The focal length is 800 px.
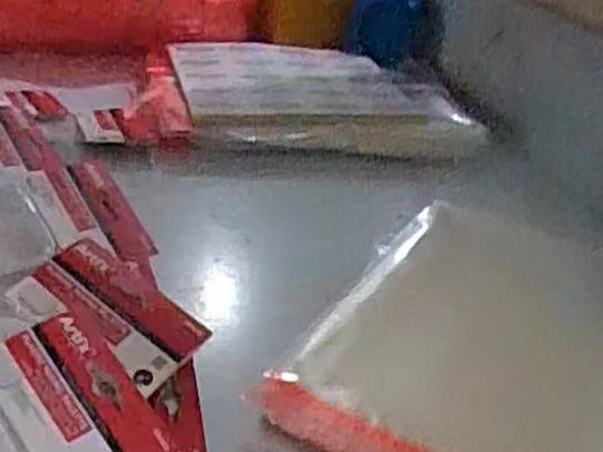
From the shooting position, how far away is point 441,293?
1.951 ft

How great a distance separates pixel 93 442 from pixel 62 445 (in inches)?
0.57

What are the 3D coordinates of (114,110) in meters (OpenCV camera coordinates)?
(-0.180, -0.111, 0.770)

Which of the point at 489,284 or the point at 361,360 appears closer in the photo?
the point at 361,360

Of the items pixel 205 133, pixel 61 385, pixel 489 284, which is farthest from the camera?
pixel 205 133

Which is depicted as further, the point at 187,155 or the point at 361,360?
the point at 187,155

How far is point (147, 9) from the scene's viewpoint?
86.6cm

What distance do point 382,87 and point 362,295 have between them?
285mm

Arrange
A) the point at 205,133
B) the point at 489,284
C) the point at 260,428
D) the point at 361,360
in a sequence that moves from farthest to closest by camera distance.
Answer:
the point at 205,133 → the point at 489,284 → the point at 361,360 → the point at 260,428

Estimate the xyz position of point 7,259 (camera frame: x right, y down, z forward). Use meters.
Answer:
(-0.182, 0.021, 0.496)

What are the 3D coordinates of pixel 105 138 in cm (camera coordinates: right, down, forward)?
(-18.4, -8.2, 74.9)

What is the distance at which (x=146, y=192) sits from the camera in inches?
26.21

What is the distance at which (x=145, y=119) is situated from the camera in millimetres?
744

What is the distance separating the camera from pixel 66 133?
705 millimetres

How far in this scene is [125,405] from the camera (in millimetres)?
417

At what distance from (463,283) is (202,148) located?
0.270 metres

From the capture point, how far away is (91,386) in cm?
41.5

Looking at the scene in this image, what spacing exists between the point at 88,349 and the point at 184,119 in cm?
33.3

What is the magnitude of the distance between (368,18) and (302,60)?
0.131m

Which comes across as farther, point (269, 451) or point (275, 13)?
point (275, 13)

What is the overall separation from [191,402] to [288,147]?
349 millimetres

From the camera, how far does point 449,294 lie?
1.951ft

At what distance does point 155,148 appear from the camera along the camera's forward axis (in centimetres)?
73.8
